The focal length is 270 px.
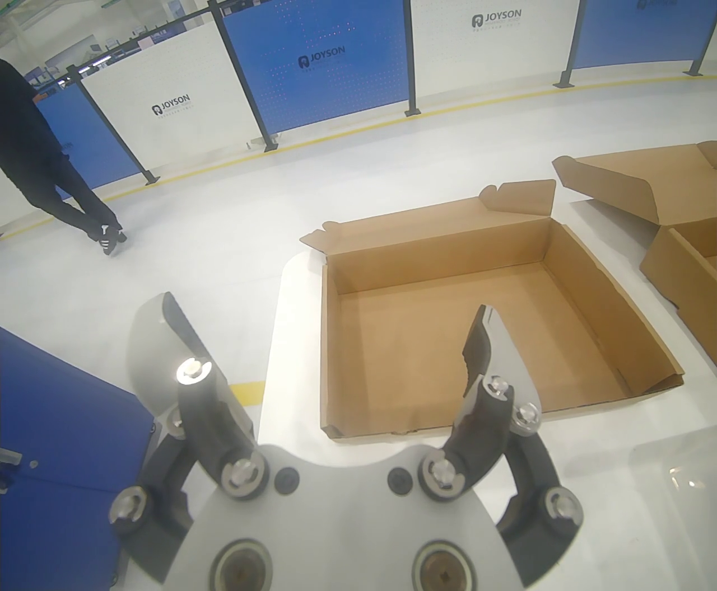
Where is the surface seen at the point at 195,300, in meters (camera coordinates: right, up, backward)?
(-0.930, -0.036, -1.629)

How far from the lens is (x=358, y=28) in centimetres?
208.6

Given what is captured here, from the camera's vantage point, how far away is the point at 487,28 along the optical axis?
208.5cm

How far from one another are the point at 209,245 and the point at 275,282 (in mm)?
760

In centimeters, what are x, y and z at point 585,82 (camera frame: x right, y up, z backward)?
(242.5, 214.6, -244.5)

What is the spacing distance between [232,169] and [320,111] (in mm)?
1073

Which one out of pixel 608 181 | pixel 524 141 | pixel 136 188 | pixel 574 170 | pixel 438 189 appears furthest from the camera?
pixel 136 188

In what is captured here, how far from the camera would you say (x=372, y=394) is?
0.314 meters

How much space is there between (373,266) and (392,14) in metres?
2.769

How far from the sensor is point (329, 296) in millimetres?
355

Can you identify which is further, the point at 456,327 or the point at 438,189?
the point at 438,189

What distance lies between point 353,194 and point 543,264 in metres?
1.745

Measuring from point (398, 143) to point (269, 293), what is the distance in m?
1.770

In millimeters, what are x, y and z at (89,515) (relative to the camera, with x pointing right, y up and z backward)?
(-837, -722, -774)

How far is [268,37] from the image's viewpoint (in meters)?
2.114

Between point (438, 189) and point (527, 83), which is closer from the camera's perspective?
point (438, 189)

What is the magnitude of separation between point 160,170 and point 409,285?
3.880m

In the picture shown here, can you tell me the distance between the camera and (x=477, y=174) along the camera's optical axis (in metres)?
1.796

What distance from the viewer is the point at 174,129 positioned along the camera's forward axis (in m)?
2.707

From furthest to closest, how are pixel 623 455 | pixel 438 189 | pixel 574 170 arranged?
1. pixel 438 189
2. pixel 574 170
3. pixel 623 455

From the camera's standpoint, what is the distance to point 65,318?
70.34 inches

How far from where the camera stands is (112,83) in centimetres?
230.3

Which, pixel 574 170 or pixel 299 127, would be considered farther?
pixel 299 127
